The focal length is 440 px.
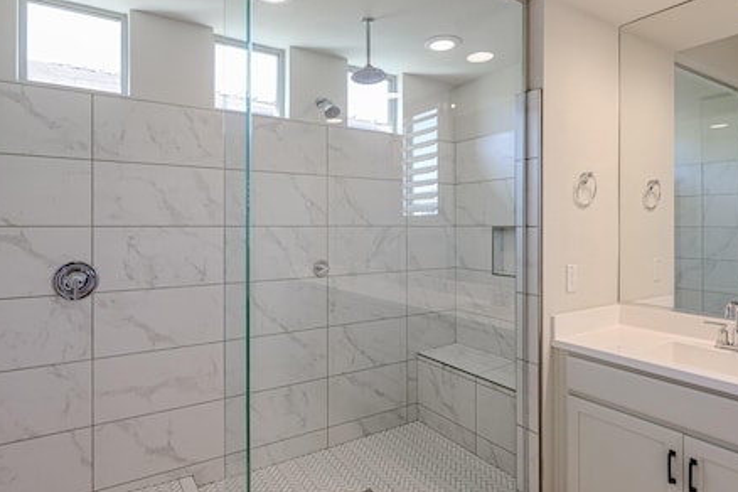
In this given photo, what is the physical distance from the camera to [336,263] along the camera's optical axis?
8.21ft

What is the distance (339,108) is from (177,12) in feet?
3.18

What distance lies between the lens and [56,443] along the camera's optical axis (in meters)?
2.05

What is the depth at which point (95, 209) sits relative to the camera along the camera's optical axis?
2.08 metres

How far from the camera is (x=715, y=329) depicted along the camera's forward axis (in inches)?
77.6

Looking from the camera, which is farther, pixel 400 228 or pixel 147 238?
pixel 400 228

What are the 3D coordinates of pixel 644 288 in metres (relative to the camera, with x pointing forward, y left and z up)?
(2.23, -1.35, -0.20)

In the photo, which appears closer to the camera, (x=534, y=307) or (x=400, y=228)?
(x=534, y=307)

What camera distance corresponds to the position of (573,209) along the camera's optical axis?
6.70 ft

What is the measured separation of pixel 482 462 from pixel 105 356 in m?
1.96

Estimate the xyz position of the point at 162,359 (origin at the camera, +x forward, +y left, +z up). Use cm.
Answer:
(227, 106, -58)

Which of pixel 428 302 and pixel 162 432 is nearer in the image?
pixel 162 432

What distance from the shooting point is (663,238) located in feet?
7.23

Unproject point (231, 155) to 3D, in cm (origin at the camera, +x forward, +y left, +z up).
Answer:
(169, 54, 35)

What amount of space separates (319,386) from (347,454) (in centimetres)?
41

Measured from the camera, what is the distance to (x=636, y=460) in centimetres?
169

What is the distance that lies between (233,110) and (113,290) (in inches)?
46.8

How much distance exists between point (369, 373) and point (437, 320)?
0.51m

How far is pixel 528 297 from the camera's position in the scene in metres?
2.01

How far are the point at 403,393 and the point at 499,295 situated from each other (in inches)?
34.2

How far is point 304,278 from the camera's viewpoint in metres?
2.40
